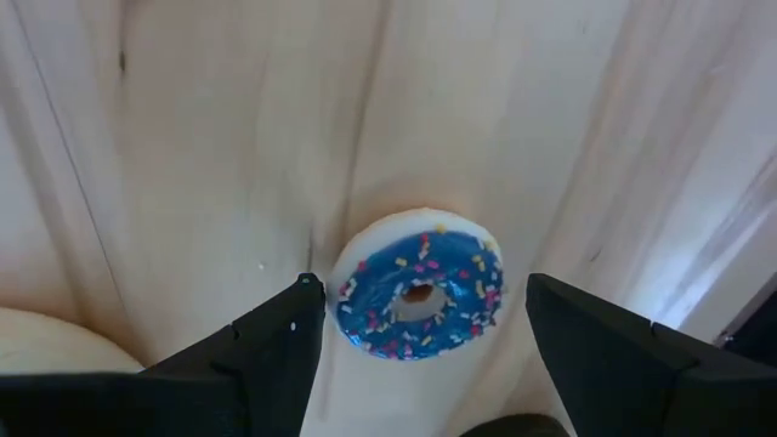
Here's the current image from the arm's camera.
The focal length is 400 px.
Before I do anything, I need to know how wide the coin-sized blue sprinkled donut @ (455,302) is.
My estimate is 45 millimeters.
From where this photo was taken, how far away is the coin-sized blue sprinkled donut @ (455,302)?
The depth is 102 millimeters.
